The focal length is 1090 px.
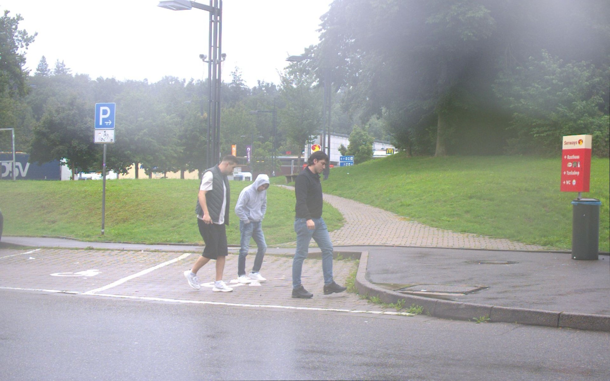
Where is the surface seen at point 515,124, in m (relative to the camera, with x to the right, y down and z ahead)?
(9.36, -2.71, 47.91)

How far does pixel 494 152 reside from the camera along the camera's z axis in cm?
4929

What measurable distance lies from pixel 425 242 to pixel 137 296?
8.10 metres

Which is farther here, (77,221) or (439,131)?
(439,131)

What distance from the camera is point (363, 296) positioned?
13867 mm

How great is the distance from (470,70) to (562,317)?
123 ft

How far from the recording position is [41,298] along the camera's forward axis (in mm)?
14202

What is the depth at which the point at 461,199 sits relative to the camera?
29113 mm

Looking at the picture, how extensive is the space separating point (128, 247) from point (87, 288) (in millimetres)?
6810

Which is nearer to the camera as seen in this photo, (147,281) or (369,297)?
(369,297)

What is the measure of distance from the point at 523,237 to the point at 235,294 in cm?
885

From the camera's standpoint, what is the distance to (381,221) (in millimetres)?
26015

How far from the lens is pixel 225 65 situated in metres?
23.3

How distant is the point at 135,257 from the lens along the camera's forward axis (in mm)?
20595

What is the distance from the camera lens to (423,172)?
134 feet

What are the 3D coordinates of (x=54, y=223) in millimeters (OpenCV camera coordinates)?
(-6602, 981, 28913)

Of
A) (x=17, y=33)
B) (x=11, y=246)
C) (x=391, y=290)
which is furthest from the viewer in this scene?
(x=17, y=33)

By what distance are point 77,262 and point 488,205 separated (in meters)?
12.2

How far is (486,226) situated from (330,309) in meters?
11.7

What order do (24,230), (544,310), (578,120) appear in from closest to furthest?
1. (544,310)
2. (24,230)
3. (578,120)

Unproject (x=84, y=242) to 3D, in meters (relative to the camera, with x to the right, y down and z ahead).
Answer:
(-4.90, 1.23, 24.41)

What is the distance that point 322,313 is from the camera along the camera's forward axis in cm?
1244

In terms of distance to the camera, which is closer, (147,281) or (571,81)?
(147,281)
